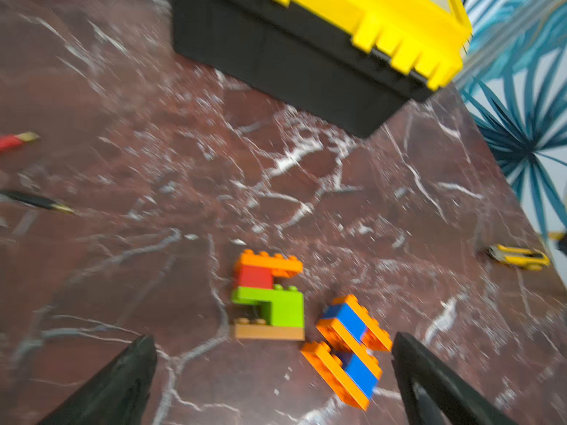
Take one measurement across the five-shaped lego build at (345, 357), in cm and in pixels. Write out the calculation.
Actual size ≈ 7.4 cm
Opposite edges: (323, 378), (379, 327)
Size in the image = √((379 - 323)² + (378 - 327)²) = 76 px
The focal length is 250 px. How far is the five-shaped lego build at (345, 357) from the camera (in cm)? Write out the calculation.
Distance from the camera = focal length · actual size / size in the image = 250 · 7.4 / 76 = 24.3 cm
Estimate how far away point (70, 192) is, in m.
0.23
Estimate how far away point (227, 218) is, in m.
0.28
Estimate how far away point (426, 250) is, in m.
0.37
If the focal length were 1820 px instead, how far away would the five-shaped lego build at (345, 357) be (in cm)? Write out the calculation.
Distance from the camera = focal length · actual size / size in the image = 1820 · 7.4 / 76 = 177.2 cm
